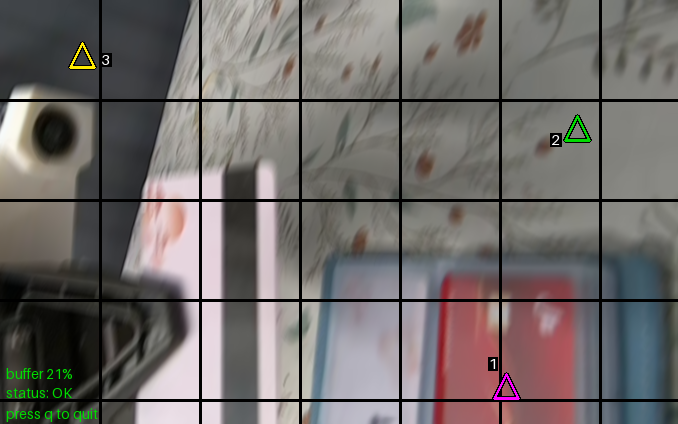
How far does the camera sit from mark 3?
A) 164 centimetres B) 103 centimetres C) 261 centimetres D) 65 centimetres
D) 65 centimetres
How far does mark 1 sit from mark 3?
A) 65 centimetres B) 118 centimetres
A) 65 centimetres
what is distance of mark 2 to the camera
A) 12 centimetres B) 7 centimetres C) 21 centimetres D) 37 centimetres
C) 21 centimetres
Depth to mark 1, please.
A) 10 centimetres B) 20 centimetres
B) 20 centimetres
